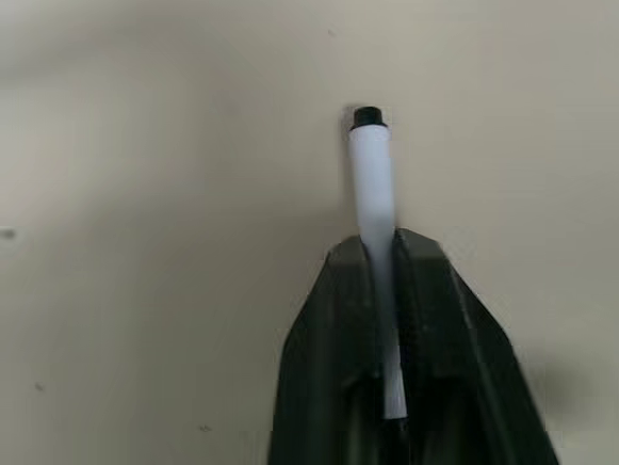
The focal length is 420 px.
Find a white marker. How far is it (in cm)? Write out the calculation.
Position in the image: (370, 134)
Endpoints: (367, 107), (389, 418)
Span in the image = sqrt((389 - 367)**2 + (418 - 107)**2) = 312 px
True span ~ 6.9 cm
Depth = focal length * true span / span in the image = 420 * 6.9 / 312 = 9.3 cm
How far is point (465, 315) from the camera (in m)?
0.07
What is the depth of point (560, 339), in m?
0.09
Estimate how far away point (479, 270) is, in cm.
9.7
